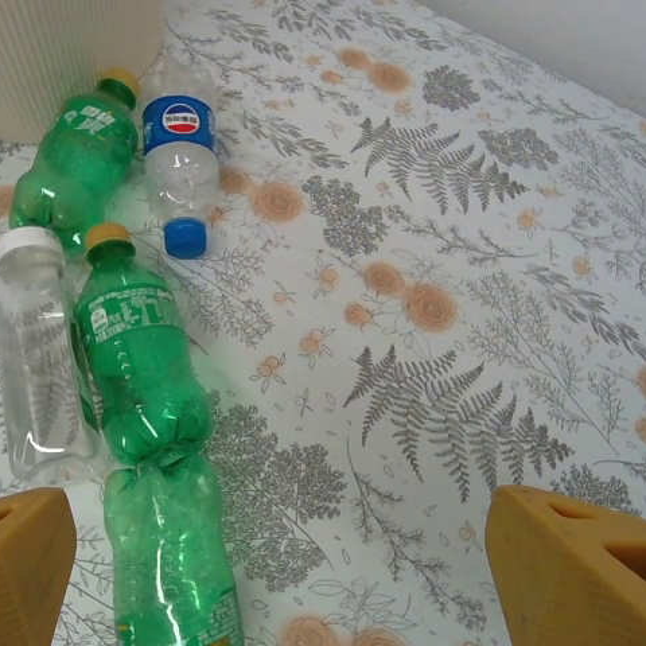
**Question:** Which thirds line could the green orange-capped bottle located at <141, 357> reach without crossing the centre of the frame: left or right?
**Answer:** left

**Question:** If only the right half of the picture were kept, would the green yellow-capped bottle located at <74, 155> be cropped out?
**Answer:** yes

